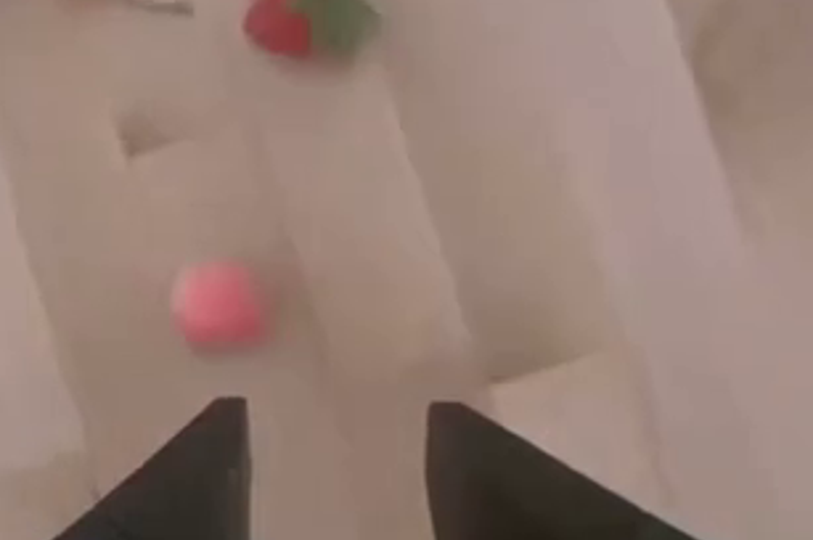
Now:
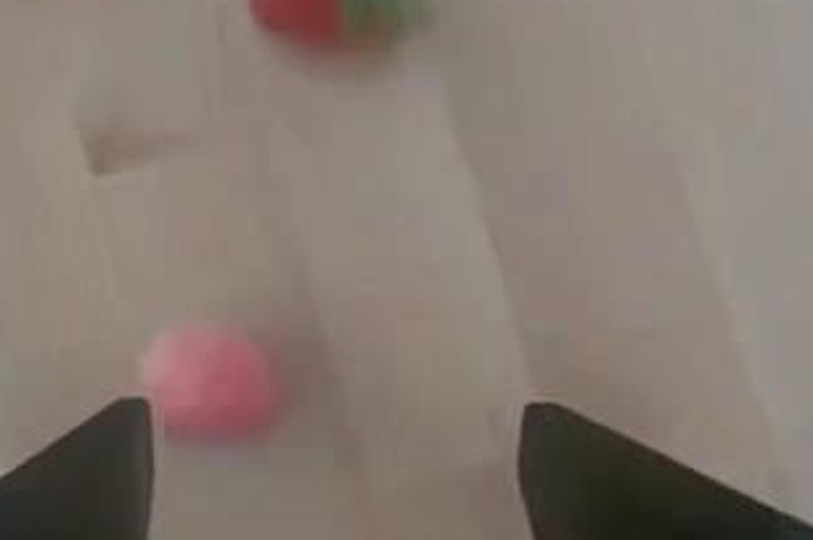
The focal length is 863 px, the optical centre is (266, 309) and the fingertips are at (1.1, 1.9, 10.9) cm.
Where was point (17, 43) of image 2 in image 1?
[67, 57]
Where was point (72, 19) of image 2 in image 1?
[109, 38]
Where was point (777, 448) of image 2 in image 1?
[633, 346]
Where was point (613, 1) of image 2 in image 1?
[513, 19]
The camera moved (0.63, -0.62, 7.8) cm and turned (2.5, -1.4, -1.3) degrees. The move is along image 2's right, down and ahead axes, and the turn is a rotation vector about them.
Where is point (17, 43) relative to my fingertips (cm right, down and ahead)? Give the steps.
In image 1: (67, 57)
Lens distortion: small
With the camera's turn undone = (67, 57) rotated by (-2.5, 1.4, 1.3) degrees = (97, 94)
Disparity in x = 97 − 17 = 80 px
Pixels from centre = 97 − 266 = -169 px
Depth = (focal length × move right − pixels from centre × move ahead) ÷ disparity = (863 × 0.63 − (-169) × 7.8) ÷ 80 = (543.69 − (-1318.2)) ÷ 80 = 1861.89 ÷ 80 = 23.3 cm
Right of the camera = (x − centre x) × depth ÷ focal length = (17 − 266) × 23.3 ÷ 863 = -6.7 cm
Down from the camera = (y − centre y) × depth ÷ focal length = (43 − 309) × 23.3 ÷ 863 = -7.2 cm
Offset = (right, down, depth) − fingertips = (-6.7, -7.2, 23.3) − (1.1, 1.9, 10.9) = (-7.8, -9.1, 12.4) cm
Between the fingers? no
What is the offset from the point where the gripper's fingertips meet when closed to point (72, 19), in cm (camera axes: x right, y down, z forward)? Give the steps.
In image 1: (109, 38)
Lens distortion: small
With the camera's turn undone = (109, 38) rotated by (-2.5, 1.4, 1.3) degrees = (138, 77)
Disparity in x = 138 − 72 = 66 px
Pixels from centre = 138 − 266 = -128 px
Depth = (focal length × move right − pixels from centre × move ahead) ÷ disparity = (863 × 0.63 − (-128) × 7.8) ÷ 66 = (543.69 − (-998.4)) ÷ 66 = 1542.09 ÷ 66 = 23.4 cm
Right of the camera = (x − centre x) × depth ÷ focal length = (72 − 266) × 23.4 ÷ 863 = -5.3 cm
Down from the camera = (y − centre y) × depth ÷ focal length = (19 − 309) × 23.4 ÷ 863 = -7.9 cm
Offset = (right, down, depth) − fingertips = (-5.3, -7.9, 23.4) − (1.1, 1.9, 10.9) = (-6.4, -9.8, 12.5) cm
Between the fingers? no
